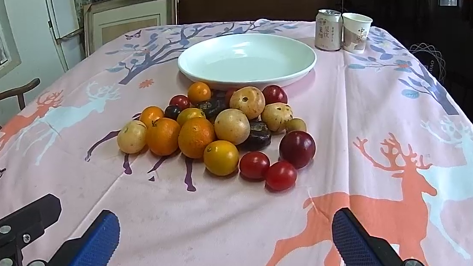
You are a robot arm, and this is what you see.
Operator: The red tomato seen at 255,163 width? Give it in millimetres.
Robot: 29 mm
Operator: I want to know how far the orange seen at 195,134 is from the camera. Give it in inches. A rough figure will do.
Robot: 11 in
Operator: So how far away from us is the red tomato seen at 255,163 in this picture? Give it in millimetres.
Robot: 268 mm
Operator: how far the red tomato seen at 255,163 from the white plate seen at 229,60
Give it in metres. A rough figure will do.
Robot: 0.32 m
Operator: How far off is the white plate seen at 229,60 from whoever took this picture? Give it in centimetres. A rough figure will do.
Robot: 52 cm
